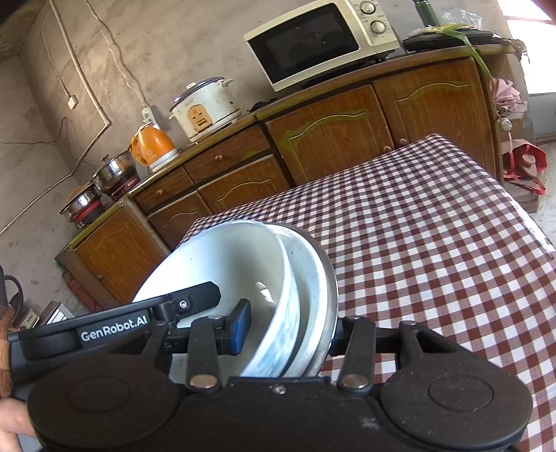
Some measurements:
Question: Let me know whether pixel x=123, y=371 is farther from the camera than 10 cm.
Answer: nope

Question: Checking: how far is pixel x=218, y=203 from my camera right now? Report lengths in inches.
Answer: Maybe 40.2 in.

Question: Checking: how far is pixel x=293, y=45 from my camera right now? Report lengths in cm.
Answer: That's 63.9 cm.

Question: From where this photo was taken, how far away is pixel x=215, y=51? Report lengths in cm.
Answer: It's 101.3 cm away.

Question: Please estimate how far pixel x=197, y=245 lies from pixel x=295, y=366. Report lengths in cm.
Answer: Just about 10.5 cm.

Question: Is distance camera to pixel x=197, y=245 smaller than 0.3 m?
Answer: yep

